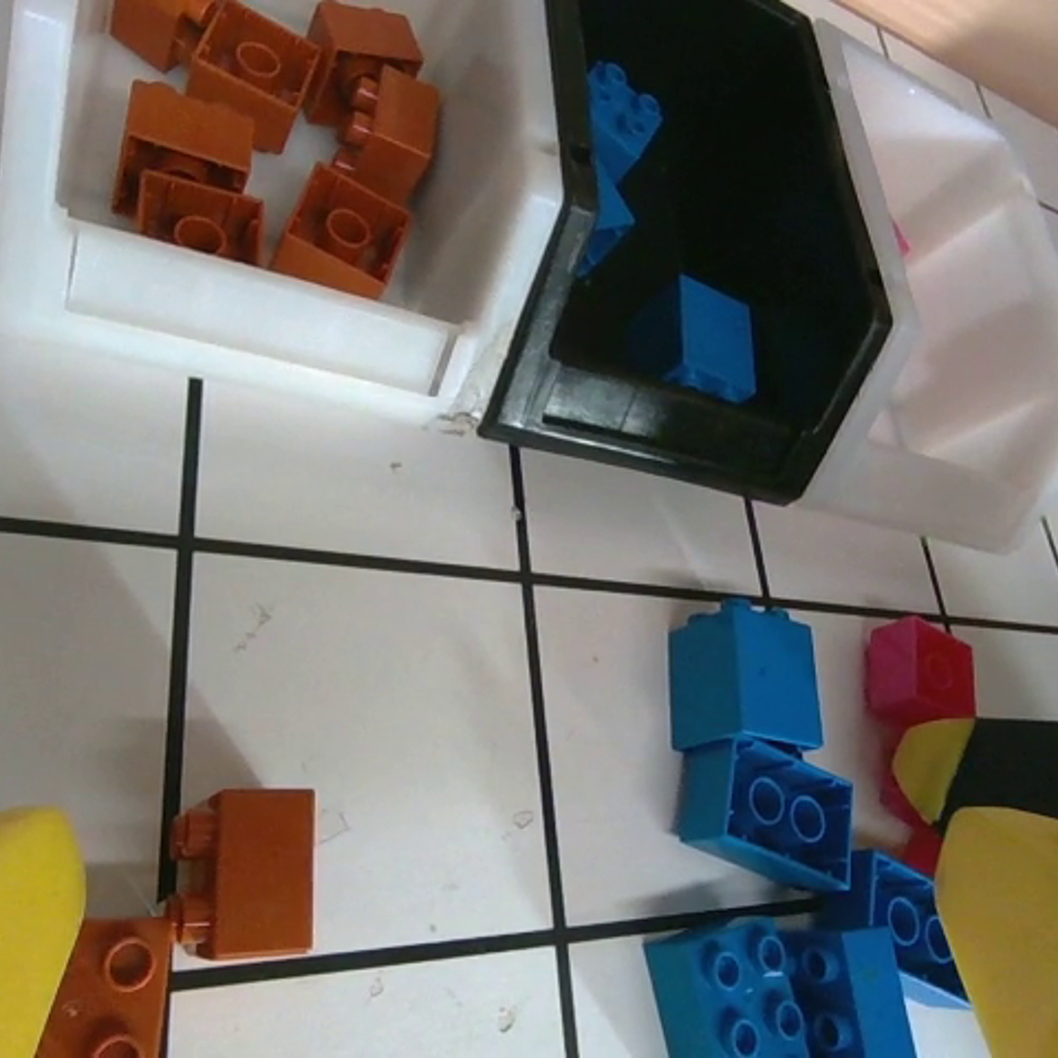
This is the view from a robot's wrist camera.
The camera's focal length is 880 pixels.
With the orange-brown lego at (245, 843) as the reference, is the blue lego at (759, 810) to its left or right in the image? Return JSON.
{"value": "right"}

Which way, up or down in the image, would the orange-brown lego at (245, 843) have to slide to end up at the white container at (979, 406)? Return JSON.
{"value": "up"}

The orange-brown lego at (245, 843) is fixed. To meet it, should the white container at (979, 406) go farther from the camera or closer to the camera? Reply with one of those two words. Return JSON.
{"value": "closer"}

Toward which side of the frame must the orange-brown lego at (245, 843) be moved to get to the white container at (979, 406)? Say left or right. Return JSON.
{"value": "right"}

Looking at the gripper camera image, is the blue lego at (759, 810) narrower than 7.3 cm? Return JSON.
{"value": true}

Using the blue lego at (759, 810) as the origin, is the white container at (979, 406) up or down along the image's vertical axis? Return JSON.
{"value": "up"}

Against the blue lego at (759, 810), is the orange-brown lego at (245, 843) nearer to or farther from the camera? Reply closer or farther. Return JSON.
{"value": "closer"}

